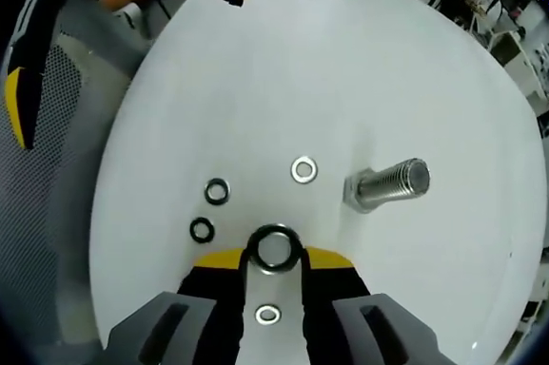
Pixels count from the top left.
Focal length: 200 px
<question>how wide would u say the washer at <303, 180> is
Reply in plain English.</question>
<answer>Just about 1.9 cm.</answer>
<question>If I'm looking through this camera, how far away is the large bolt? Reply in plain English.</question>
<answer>10.9 cm from the camera.</answer>
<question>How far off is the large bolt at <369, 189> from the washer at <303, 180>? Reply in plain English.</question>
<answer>Looks like 4.7 cm.</answer>
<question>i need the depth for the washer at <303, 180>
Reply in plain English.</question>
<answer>14.0 cm from the camera.</answer>
